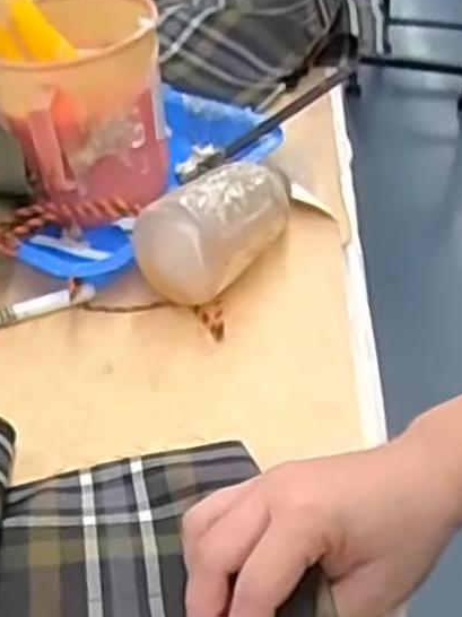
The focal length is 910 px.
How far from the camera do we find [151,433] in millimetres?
474

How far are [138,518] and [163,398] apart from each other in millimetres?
84

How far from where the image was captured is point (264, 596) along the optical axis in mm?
346

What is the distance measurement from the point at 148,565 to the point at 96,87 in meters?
0.31

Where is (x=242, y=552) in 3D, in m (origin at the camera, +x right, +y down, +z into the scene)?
(0.005, 0.099, 0.361)

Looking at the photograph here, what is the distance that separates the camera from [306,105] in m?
0.67

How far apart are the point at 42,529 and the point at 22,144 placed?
0.28 m

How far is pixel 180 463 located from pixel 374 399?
0.11 m

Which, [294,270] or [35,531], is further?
[294,270]

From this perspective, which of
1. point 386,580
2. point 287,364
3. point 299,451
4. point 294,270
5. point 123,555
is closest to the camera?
point 386,580

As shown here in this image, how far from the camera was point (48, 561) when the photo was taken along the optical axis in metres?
0.40

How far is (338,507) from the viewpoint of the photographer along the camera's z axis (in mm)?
354

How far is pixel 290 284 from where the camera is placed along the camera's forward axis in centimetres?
56.9

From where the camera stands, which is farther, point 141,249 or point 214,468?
point 141,249

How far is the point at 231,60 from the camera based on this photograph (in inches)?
31.33

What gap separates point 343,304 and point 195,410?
128 mm

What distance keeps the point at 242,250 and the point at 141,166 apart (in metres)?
0.12

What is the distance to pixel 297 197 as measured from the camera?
0.62 meters

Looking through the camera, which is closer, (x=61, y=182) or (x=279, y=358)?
(x=279, y=358)

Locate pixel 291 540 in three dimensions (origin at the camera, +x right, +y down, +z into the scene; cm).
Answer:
(2.4, 9.0, 34.8)

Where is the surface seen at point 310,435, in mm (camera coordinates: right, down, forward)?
(41, 66, 471)

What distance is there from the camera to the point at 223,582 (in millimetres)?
360

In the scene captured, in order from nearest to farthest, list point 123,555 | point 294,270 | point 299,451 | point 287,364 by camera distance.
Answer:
1. point 123,555
2. point 299,451
3. point 287,364
4. point 294,270
